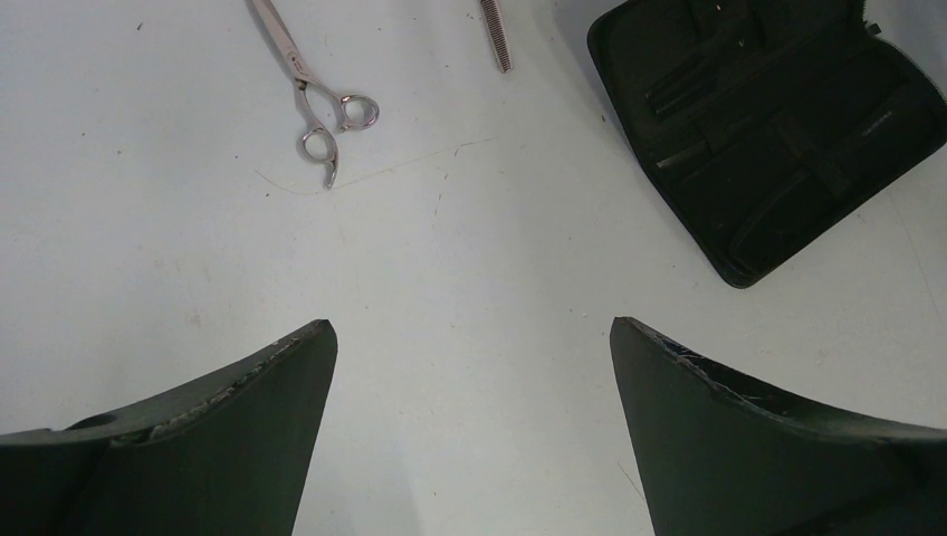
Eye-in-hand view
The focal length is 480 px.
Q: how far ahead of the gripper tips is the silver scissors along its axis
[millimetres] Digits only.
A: 242
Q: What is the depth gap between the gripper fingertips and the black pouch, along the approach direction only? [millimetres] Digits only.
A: 233
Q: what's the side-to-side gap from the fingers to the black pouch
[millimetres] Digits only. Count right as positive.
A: 227
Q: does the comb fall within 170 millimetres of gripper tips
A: no
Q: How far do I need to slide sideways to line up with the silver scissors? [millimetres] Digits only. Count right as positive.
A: -122
